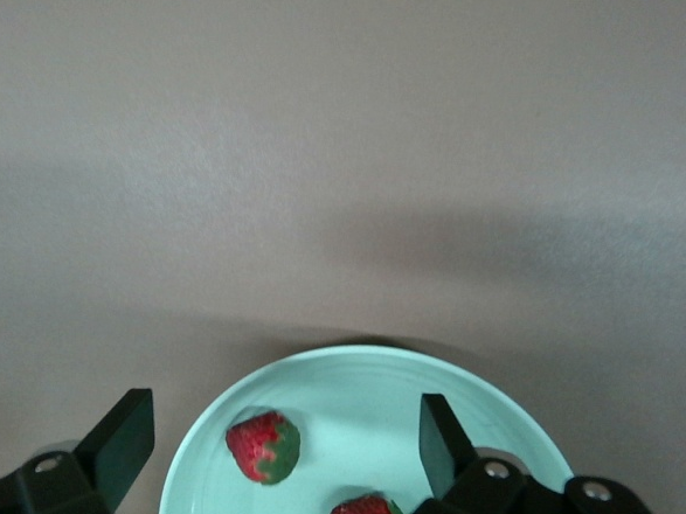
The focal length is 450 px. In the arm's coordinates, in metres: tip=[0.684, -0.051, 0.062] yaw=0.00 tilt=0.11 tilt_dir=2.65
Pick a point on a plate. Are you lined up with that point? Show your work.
Plate: at (348, 376)
Where the gripper would land: (305, 373)
Offset right in the image ≈ 0.021 m
Offset up in the image ≈ -0.004 m
Image right, in the arm's axes = (cos(yaw), sin(yaw)) = (cos(0.00), sin(0.00)) = (1.000, 0.000)
Image up, in the arm's axes = (-sin(yaw), cos(yaw)) = (0.000, 1.000)
Move = offset right × image right + offset up × image up = 0.021 × (1.000, 0.000) + (-0.004) × (0.000, 1.000) = (0.021, -0.004) m
New position = tip + move = (0.684, -0.051) + (0.021, -0.004) = (0.705, -0.055) m
Length of the move = √(0.021² + (-0.004)²) = 0.021 m
Lined up (within 0.02 m)? 0.021 ≥ 0.02, so no
